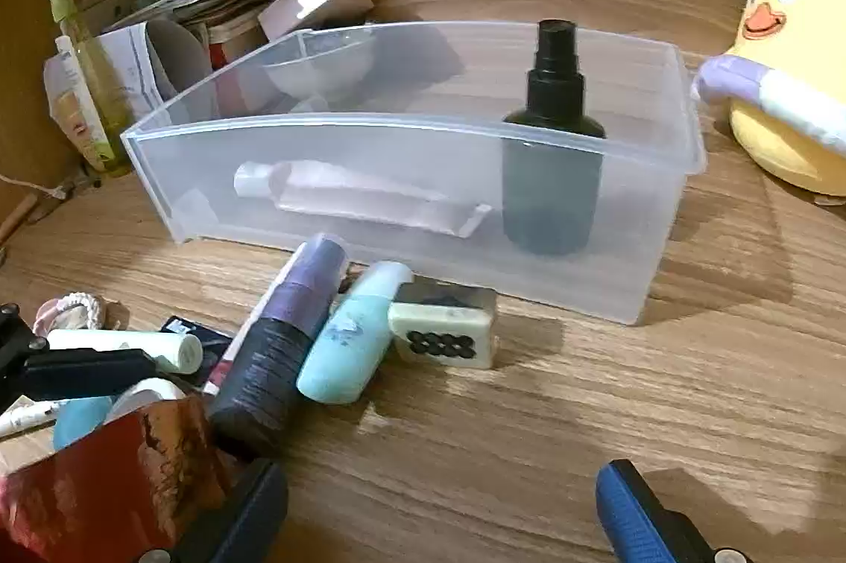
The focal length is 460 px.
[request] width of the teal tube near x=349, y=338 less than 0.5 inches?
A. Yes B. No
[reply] B. No
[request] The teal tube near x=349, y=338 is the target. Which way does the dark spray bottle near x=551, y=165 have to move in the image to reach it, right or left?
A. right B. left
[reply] B. left
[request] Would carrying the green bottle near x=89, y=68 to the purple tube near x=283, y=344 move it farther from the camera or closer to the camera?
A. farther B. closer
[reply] B. closer
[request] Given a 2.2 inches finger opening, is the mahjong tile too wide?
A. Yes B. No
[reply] B. No
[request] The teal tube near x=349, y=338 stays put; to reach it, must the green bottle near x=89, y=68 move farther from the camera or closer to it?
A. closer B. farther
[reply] A. closer
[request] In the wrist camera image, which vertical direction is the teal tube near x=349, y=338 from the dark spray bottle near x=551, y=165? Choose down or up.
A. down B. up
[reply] A. down
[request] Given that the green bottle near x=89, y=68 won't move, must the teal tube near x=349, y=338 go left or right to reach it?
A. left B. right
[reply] A. left
